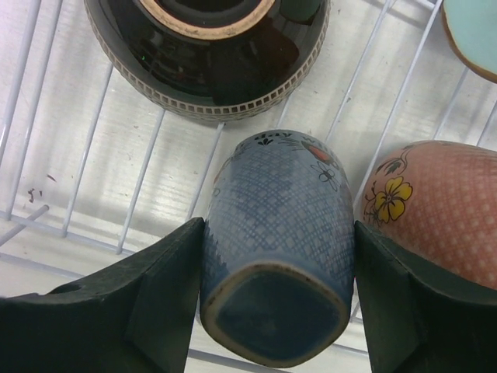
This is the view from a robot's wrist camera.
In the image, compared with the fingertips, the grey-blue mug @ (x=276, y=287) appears lower.
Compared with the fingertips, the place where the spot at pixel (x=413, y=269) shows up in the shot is lower.
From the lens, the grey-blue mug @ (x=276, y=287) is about 10 cm away.
